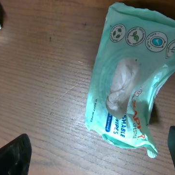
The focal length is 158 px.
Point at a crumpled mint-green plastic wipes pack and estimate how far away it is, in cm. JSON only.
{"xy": [132, 83], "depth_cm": 11.6}
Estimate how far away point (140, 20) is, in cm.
11.3
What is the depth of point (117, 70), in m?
0.118
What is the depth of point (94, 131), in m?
0.171
